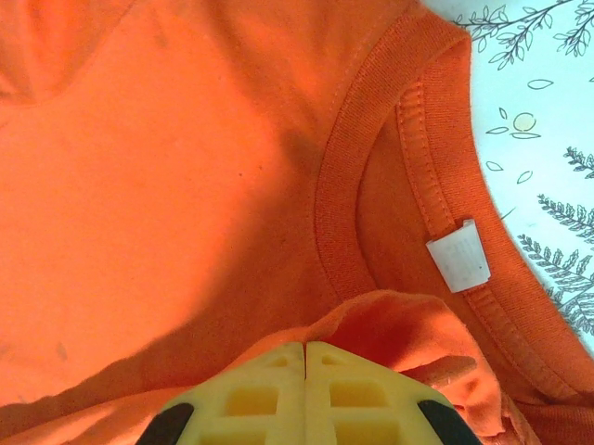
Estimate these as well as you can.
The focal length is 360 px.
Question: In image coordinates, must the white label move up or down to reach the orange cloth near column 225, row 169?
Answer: Up.

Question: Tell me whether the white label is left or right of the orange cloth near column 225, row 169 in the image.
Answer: Right.

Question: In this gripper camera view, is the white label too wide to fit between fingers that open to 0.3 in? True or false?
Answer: True.

